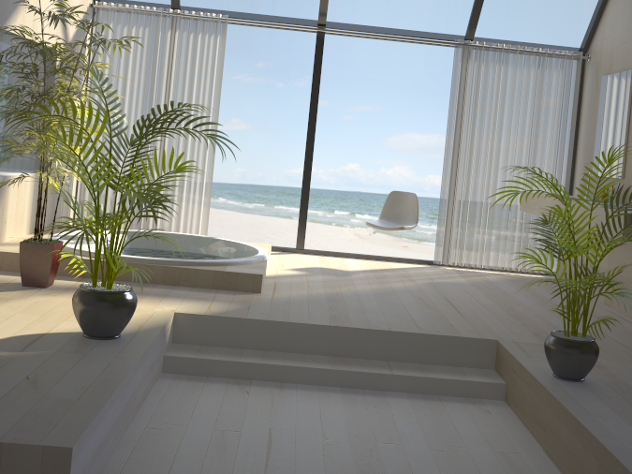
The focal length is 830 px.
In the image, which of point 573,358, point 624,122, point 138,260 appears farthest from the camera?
point 624,122

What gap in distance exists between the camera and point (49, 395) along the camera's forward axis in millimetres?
3127

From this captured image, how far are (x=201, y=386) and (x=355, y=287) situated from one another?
2061mm

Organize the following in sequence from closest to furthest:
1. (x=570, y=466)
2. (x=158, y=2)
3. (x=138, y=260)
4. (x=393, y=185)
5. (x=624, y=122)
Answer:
(x=570, y=466)
(x=138, y=260)
(x=624, y=122)
(x=158, y=2)
(x=393, y=185)

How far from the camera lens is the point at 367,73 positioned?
57.9ft

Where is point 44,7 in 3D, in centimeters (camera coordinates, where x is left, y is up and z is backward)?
(201, 170, -607)

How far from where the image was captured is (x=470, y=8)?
17275 mm

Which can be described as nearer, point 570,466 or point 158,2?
point 570,466

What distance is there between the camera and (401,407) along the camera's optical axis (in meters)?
4.25

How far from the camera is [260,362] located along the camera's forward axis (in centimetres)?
449

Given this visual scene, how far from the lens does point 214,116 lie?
7475mm

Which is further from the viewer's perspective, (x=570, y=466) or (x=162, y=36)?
(x=162, y=36)

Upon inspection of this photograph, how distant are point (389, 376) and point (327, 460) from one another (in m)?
1.10

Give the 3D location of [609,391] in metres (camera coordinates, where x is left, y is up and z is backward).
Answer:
(-1.36, -0.71, -3.89)

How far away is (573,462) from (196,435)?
1562mm

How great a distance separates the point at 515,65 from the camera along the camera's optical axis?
24.4 feet

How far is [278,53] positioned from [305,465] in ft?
49.1

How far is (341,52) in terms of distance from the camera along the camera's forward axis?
17.6m

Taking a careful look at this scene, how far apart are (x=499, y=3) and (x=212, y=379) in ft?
48.0

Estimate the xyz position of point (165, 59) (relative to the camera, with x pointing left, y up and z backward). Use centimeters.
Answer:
(135, 159, -737)

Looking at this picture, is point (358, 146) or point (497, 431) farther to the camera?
point (358, 146)

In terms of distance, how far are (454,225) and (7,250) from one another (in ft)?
12.8

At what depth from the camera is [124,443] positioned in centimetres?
346
